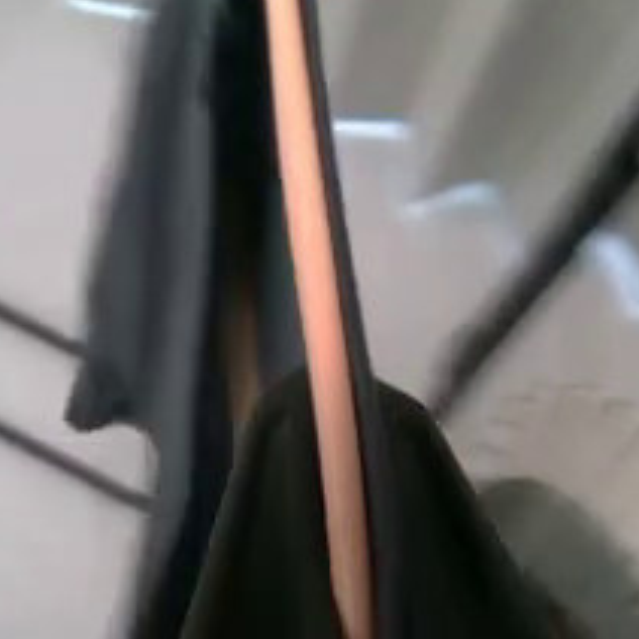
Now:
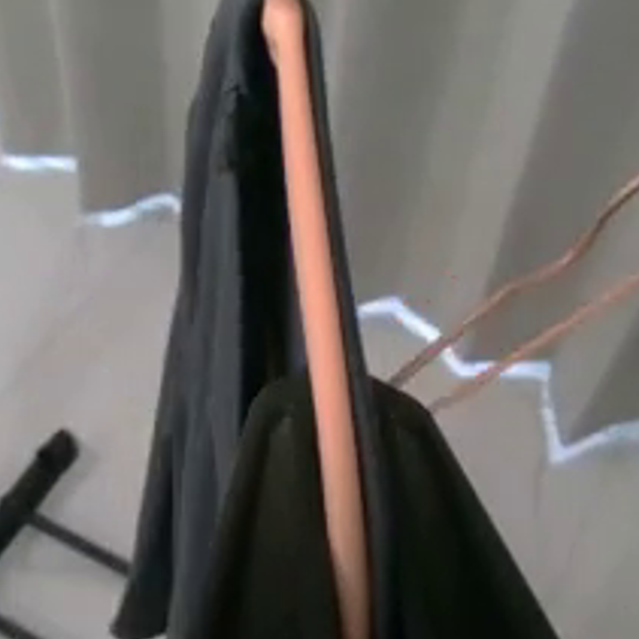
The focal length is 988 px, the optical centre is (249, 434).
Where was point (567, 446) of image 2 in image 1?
[418, 200]
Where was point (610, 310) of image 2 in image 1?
[462, 55]
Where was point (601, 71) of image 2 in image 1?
out of view
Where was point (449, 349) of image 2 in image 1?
hidden
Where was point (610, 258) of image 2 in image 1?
[465, 0]
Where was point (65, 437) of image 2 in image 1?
out of view
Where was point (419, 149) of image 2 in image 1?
out of view
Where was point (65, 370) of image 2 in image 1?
out of view
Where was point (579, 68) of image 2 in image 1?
out of view
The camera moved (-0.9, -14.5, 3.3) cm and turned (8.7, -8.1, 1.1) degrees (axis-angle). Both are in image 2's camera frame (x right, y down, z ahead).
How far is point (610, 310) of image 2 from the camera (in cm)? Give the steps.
Same point in image 1: (462, 55)
Lens distortion: small
Without the rotation = (462, 55) rotated by (-8.7, 8.1, -1.1) degrees = (594, 202)
Shift in y = 202 - 310 = -108 px
Pixels from centre = 202 - 434 = -232 px
Depth = (focal length * move down - pixels from centre * move ahead) / shift = (988 * (-14.5) - (-232) * 3.3) / (-108) = (-14326 - (-765.6)) / (-108) = -13560.4 / (-108) = 125.6 cm
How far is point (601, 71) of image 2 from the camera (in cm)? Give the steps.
Same point in image 1: out of view, so can't triangulate
Depth ~ 102.5 cm
